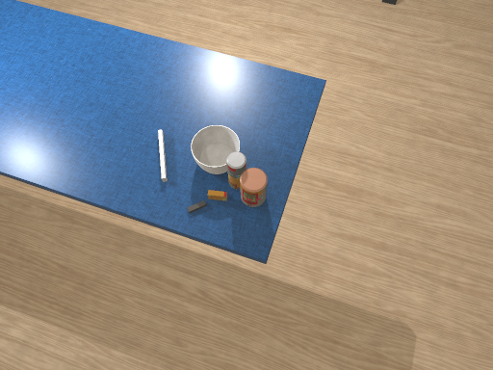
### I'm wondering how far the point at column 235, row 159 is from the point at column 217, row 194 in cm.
About 12.9 cm.

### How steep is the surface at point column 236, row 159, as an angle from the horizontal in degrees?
About 0 degrees.

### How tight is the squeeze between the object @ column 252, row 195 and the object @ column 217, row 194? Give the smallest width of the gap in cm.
About 3.9 cm.

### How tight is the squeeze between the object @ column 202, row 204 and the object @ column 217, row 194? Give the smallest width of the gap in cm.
About 1.3 cm.

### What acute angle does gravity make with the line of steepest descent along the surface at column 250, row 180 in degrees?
About 90 degrees.

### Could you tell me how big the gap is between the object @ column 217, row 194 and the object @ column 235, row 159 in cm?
About 2.9 cm.

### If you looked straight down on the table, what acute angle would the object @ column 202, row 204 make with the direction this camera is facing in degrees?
About 65 degrees.

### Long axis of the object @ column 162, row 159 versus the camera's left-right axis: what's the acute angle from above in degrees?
About 81 degrees.

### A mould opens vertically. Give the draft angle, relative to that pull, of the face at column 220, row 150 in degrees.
About 90 degrees.

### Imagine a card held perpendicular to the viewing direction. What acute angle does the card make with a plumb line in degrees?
About 64 degrees.

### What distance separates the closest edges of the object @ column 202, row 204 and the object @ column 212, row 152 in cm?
About 8.4 cm.

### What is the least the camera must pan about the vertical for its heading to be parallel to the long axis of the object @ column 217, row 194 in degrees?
About 82 degrees.

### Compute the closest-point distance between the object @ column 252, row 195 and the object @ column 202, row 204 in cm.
About 10.2 cm.

